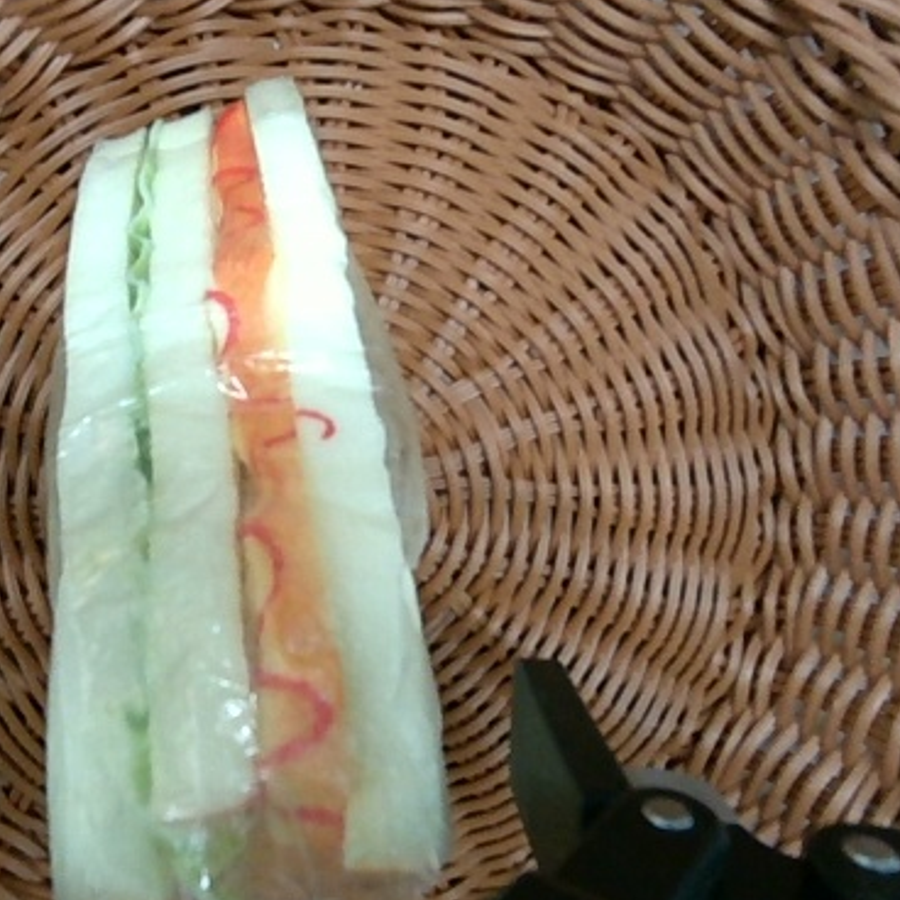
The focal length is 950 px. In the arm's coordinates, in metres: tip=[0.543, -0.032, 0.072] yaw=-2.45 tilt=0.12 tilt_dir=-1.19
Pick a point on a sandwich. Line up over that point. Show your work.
Sandwich: at (236, 556)
Spot straight below the gripper: (239, 675)
Gap right in the image ≈ 0.001 m
Gap up in the image ≈ 0.030 m
Image right, in the arm's axes = (cos(yaw), sin(yaw)) = (cos(-2.45), sin(-2.45)) = (-0.770, -0.638)
Image up, in the arm's axes = (-sin(yaw), cos(yaw)) = (0.638, -0.770)
Move = gap right × image right + gap up × image up = 0.001 × (-0.770, -0.638) + 0.030 × (0.638, -0.770) = (0.018, -0.024) m
Target = tip + move = (0.543, -0.032) + (0.018, -0.024) = (0.561, -0.056) m
Length of the move = √(0.018² + (-0.024)²) = 0.030 m
Lined up before the move (within 0.02 m)? 0.030 ≥ 0.02, so no
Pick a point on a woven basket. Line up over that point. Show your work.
Woven basket: at (695, 314)
Spot straight below the gripper: (239, 675)
Gap right in the image ≈ 0.104 m
Gap up in the image ≈ 0.062 m
Image right, in the arm's axes = (cos(yaw), sin(yaw)) = (cos(-2.45), sin(-2.45)) = (-0.770, -0.638)
Image up, in the arm's axes = (-sin(yaw), cos(yaw)) = (0.638, -0.770)
Move = gap right × image right + gap up × image up = 0.104 × (-0.770, -0.638) + 0.062 × (0.638, -0.770) = (-0.041, -0.114) m
Target = tip + move = (0.543, -0.032) + (-0.041, -0.114) = (0.502, -0.146) m
Length of the move = √((-0.041)² + (-0.114)²) = 0.121 m
Lined up before the move (within 0.02 m)? 0.121 ≥ 0.02, so no
